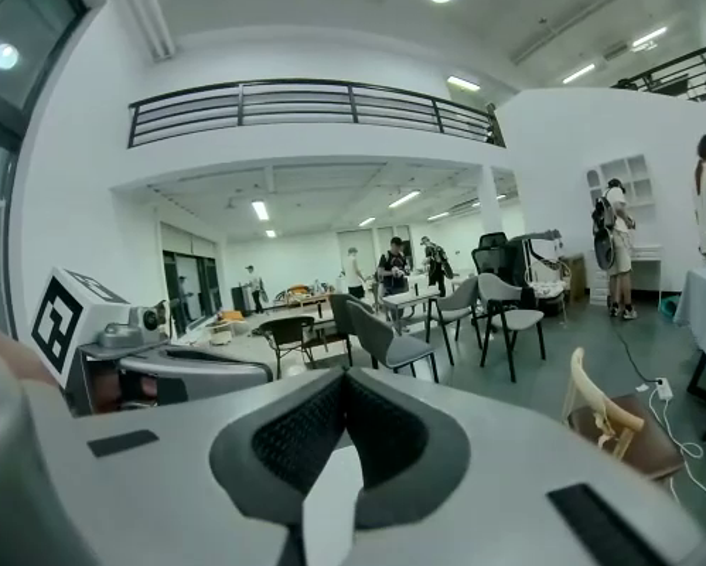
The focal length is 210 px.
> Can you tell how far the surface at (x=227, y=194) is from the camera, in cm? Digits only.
330.3
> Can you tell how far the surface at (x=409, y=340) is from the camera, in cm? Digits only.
162.7
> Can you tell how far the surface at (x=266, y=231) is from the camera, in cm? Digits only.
544.2
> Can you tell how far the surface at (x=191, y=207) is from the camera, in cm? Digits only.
344.0
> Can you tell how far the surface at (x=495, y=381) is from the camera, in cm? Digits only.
150.3
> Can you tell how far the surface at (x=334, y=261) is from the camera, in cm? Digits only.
639.0
